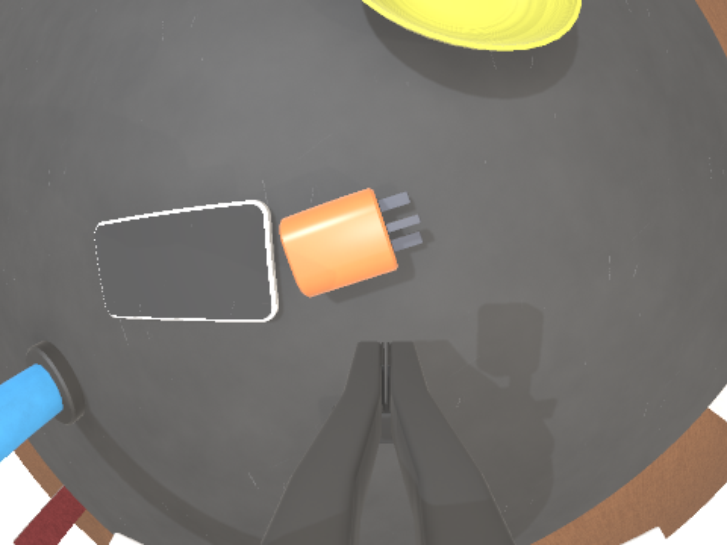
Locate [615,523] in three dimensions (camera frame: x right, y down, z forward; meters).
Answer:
(1.799, 1.846, 1.298)

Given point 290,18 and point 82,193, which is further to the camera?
point 82,193

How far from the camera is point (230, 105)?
16.5cm

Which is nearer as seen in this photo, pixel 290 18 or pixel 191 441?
pixel 290 18

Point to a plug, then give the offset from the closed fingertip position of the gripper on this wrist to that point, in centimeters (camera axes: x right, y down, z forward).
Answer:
(344, 241), offset (-1.7, -4.8, 2.7)

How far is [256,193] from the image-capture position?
0.575 ft

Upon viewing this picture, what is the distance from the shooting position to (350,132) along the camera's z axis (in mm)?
166

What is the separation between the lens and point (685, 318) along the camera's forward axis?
0.176 meters

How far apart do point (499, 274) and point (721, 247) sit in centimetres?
25.0

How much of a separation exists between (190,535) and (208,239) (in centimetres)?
36.3

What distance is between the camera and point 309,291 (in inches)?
5.99

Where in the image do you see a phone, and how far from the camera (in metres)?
(190, 264), 0.177 metres

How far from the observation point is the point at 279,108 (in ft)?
0.541

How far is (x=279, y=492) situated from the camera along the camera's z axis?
0.223m

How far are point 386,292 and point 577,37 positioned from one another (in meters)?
0.220

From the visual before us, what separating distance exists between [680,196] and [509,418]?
0.222 m

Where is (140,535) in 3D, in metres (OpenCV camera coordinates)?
(-0.332, 0.378, 0.274)

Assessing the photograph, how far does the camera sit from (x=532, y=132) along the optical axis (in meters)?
0.160

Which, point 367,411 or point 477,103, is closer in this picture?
point 367,411
